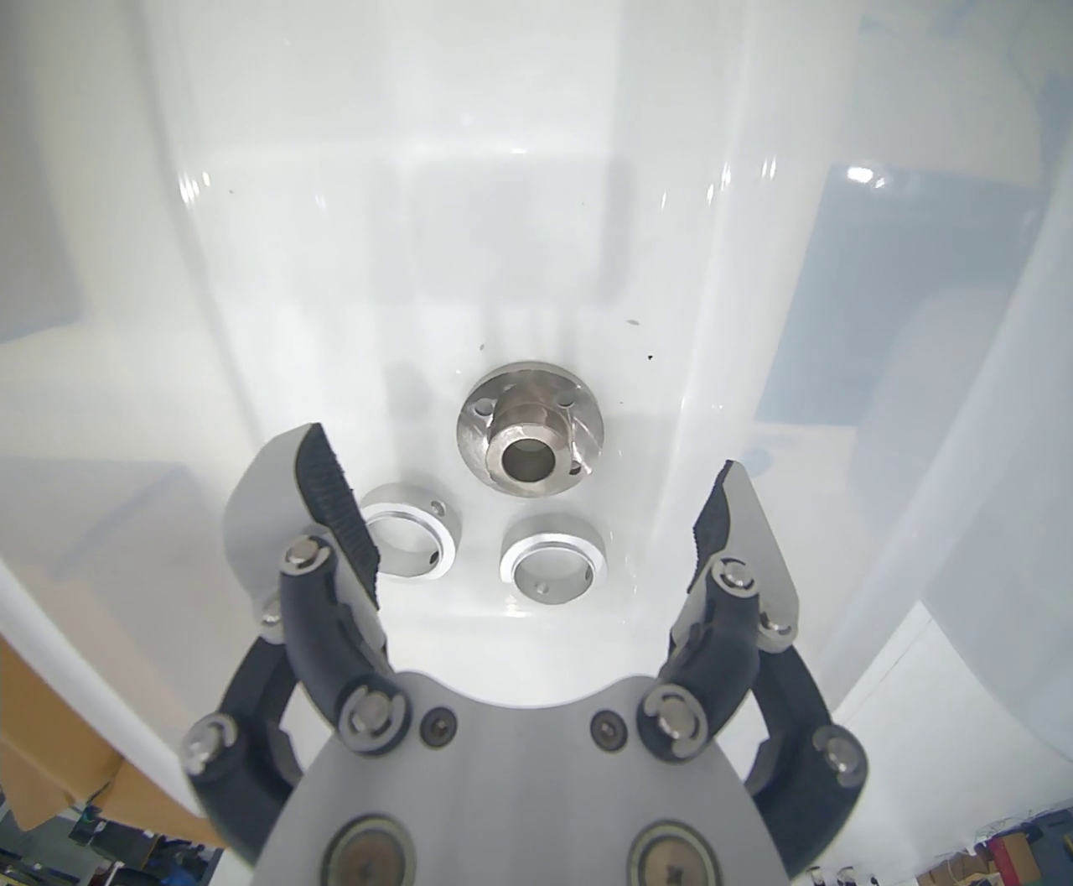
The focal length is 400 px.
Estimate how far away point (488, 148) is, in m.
0.12
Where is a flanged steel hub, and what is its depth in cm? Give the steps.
Position in the image: (529, 441)
Edge pixels: (466, 398), (595, 462)
Span in pixels = sqrt((595 - 466)^2 + (462 - 398)^2) = 144 px
True span ≈ 5.2 cm
Distance from the camera = focal length * true span / span in pixels = 400 * 5.2 / 144 = 14.4 cm
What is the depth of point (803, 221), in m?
0.12
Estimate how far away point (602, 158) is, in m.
0.12
